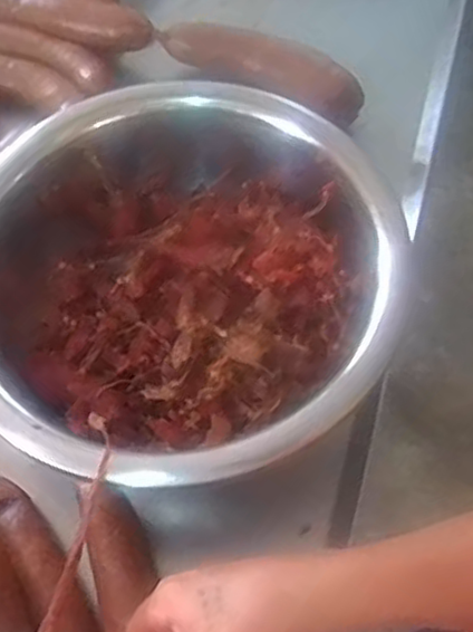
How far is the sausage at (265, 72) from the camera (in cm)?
66.1
